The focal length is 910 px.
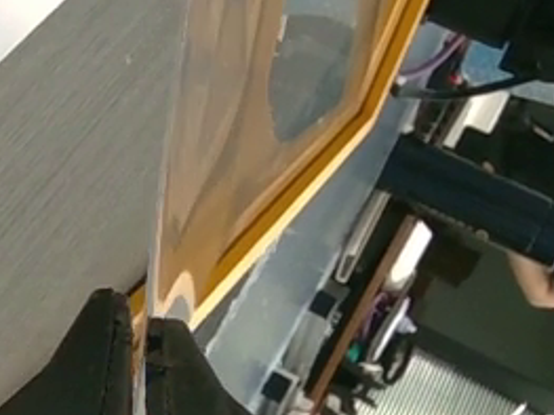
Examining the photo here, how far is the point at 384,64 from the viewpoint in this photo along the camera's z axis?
0.532 metres

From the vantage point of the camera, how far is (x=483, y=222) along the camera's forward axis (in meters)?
1.009

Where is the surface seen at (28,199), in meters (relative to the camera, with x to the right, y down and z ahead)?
(-0.058, -0.002, 0.205)

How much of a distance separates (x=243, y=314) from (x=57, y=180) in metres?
0.373

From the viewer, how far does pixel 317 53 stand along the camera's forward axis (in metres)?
0.412

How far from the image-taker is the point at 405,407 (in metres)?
4.367

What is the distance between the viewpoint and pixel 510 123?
1675 millimetres

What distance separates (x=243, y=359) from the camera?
68.5cm

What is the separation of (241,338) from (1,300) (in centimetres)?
42.0

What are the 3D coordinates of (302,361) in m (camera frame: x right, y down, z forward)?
(0.026, 0.180, 1.075)

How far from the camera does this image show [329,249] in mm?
919

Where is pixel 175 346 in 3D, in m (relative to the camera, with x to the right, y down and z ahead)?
(-0.013, 0.018, 0.119)

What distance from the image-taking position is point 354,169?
81.0cm

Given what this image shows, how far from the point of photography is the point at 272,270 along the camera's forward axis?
608 millimetres
